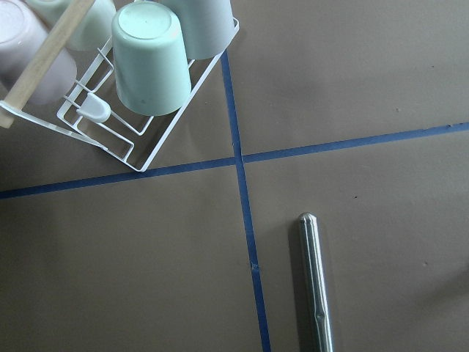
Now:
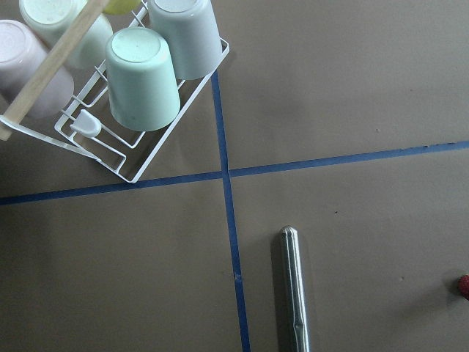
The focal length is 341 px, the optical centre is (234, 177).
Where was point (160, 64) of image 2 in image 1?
[171, 41]
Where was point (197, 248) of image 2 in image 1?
[211, 238]
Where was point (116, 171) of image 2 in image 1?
[124, 160]
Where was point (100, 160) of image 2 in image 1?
[106, 148]
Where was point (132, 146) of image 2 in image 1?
[140, 132]
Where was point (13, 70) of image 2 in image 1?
[12, 51]
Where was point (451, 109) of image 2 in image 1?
out of view
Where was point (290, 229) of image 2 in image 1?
[309, 215]
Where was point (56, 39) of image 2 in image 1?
[56, 17]
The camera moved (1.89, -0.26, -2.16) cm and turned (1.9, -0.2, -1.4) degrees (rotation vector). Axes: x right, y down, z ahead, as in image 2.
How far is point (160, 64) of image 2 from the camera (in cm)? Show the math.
Match in image 1: (171, 41)
Lens distortion: small
With the camera's turn undone = (171, 41) rotated by (-1.9, 0.2, 1.4) degrees = (176, 53)
Disparity in x = 176 - 160 = 16 px
Pixels from centre = 176 - 234 = -58 px
Depth = (focal length * move right - pixels from centre * move ahead) / disparity = (341 * 1.89 - (-58) * (-2.16)) / 16 = (644.49 - 125.28) / 16 = 519.21 / 16 = 32.5 cm
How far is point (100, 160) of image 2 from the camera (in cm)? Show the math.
Match in image 1: (106, 148)
Lens distortion: small
With the camera's turn undone = (106, 148) rotated by (-1.9, 0.2, 1.4) degrees = (108, 156)
Disparity in x = 108 - 100 = 8 px, too small to triangulate
Depth by eye ≈ 45.1 cm
